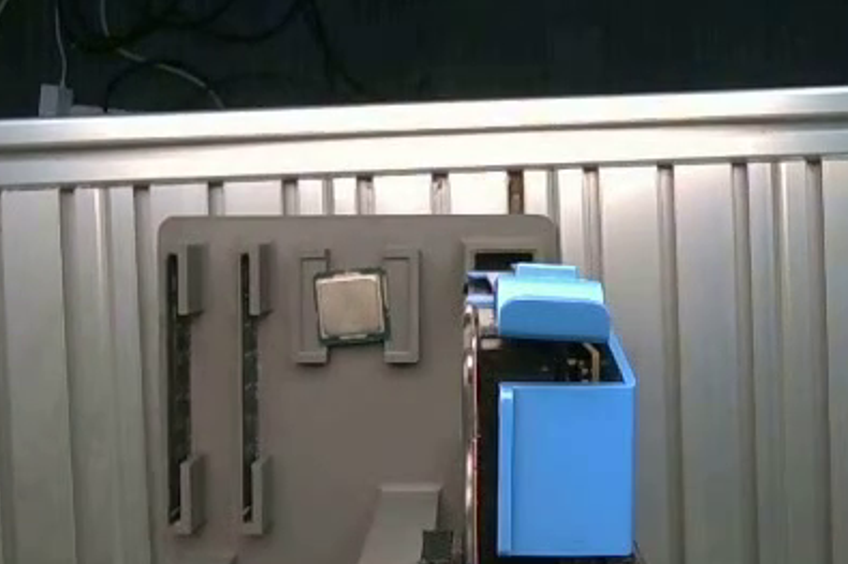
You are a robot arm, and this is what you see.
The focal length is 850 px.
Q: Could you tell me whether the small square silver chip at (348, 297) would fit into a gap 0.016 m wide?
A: nope
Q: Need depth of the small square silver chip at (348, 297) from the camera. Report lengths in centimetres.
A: 43.1
